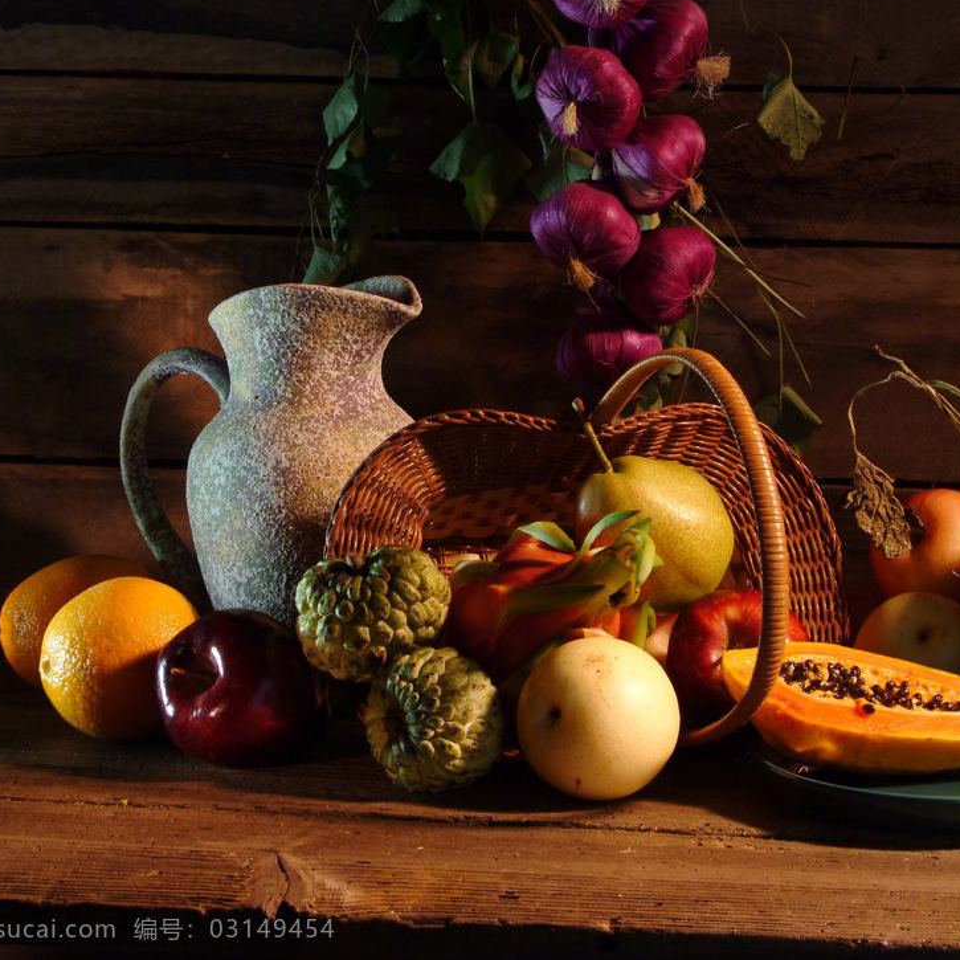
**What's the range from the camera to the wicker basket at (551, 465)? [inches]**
It's about 30.4 in away.

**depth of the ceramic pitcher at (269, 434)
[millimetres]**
Its depth is about 738 mm.

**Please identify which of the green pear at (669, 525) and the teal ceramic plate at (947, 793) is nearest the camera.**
Going with the teal ceramic plate.

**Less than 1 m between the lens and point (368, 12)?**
Yes

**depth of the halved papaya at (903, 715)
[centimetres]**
63.4 cm or so.

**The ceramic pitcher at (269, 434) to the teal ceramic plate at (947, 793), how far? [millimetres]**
Best guess: 404 mm.

